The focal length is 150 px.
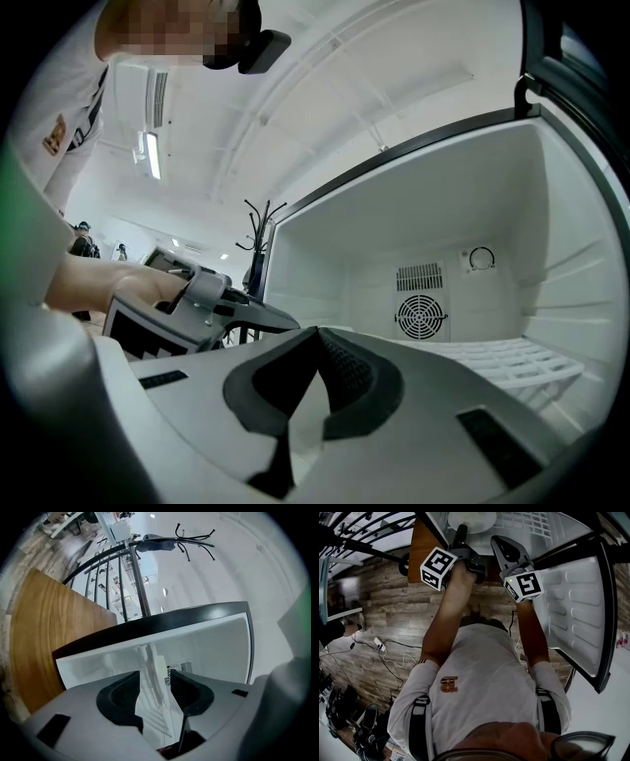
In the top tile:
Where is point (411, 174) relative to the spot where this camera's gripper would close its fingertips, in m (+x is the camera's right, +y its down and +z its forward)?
(0.129, -0.149, 0.052)

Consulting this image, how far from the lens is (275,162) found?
12.010ft

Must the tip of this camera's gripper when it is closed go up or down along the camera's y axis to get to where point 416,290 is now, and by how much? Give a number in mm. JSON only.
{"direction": "down", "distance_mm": 49}

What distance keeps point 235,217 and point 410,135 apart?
6607 millimetres

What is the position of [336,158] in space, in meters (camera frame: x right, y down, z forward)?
(0.526, -2.421, 3.555)

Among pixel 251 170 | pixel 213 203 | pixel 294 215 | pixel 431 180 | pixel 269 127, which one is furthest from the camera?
pixel 213 203

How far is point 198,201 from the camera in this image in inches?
177.09

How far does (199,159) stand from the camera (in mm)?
3005

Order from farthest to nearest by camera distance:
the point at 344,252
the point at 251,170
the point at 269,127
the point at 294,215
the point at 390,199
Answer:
the point at 251,170 → the point at 269,127 → the point at 344,252 → the point at 294,215 → the point at 390,199

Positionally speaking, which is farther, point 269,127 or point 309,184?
point 309,184

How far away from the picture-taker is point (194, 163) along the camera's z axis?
3033mm

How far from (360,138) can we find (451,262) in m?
3.813

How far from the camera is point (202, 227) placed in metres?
5.389

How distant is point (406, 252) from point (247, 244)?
747.7cm

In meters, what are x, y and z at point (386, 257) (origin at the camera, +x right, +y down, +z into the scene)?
(0.198, 0.020, 0.397)

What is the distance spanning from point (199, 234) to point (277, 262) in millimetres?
7202

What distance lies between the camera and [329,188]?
0.227 meters

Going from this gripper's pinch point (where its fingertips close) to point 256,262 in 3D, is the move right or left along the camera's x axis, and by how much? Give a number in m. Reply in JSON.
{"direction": "left", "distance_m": 0.455}

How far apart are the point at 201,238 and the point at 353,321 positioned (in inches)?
295.03

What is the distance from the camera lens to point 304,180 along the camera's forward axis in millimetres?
4360

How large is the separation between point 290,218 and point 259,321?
20.5 centimetres

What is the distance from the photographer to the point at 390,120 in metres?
2.308

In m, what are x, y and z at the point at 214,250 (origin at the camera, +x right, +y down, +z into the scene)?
(-4.549, 0.008, 5.934)

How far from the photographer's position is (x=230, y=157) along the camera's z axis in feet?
10.309

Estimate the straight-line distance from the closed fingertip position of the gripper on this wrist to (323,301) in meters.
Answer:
0.308

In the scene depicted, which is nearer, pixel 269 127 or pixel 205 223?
pixel 269 127

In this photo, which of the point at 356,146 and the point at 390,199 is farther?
the point at 356,146
